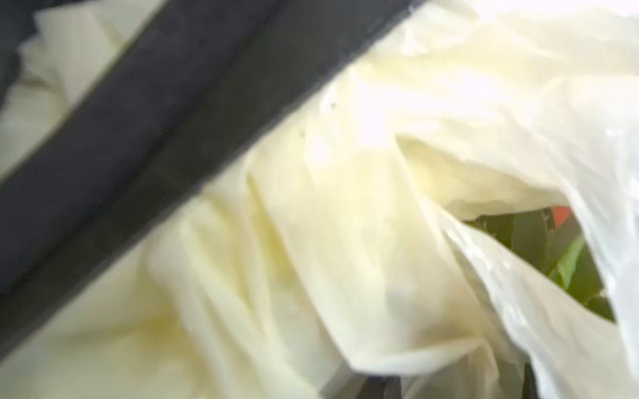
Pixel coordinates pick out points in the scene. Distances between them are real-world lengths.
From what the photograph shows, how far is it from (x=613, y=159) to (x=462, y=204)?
0.02 meters

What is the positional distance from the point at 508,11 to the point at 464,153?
0.063 feet

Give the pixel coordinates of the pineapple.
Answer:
[573, 277]

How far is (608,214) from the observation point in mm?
58

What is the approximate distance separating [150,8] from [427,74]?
0.115 feet

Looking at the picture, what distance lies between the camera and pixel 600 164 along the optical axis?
0.06 meters

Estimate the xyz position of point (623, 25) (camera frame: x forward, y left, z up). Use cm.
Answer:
(5.6, -4.2, 2.3)

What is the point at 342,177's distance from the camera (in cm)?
6.7

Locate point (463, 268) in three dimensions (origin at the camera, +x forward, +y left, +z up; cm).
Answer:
(6.8, -2.1, -1.0)

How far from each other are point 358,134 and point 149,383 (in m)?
0.04

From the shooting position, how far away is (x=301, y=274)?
0.07m

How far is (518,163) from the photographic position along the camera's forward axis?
61 millimetres

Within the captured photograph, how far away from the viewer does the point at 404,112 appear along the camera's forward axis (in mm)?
65

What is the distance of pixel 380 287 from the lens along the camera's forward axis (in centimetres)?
7.0

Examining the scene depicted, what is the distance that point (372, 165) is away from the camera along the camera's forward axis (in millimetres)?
66
